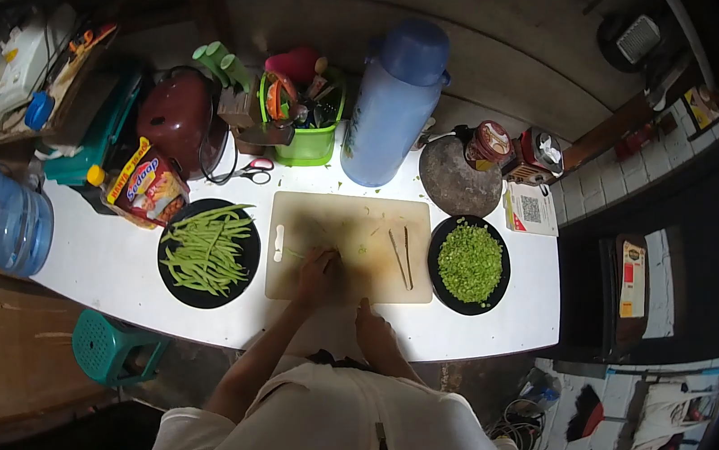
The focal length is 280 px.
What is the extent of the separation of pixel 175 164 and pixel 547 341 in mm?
1023

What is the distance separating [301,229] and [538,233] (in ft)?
2.12

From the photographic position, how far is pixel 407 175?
2.148 ft

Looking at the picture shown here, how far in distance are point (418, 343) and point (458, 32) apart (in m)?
0.61

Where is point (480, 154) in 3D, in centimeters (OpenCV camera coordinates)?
(26.9, -15.6, 55.8)

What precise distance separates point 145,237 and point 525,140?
0.94 meters

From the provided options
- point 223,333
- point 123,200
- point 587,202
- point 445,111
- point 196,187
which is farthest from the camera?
point 587,202

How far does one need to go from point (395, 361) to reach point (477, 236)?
0.33 metres

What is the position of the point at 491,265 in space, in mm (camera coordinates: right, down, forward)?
(294, 89, 561)

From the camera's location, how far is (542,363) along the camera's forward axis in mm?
1324

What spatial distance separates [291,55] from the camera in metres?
0.42

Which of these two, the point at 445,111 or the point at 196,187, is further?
the point at 445,111

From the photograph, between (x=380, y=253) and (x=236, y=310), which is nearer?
(x=236, y=310)

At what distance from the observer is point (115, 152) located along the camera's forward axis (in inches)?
14.36

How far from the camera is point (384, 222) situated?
59.1 centimetres

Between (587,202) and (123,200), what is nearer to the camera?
(123,200)

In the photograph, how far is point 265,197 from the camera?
1.865 ft

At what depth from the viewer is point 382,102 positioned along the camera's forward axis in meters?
0.39

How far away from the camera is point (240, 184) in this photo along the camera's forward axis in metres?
0.57

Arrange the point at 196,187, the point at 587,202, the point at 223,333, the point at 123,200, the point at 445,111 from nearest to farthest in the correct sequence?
the point at 123,200 < the point at 223,333 < the point at 196,187 < the point at 445,111 < the point at 587,202

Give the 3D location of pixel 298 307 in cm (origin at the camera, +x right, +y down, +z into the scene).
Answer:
(-10.4, 14.1, 45.3)

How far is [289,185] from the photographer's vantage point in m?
0.59

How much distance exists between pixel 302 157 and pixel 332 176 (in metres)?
0.08
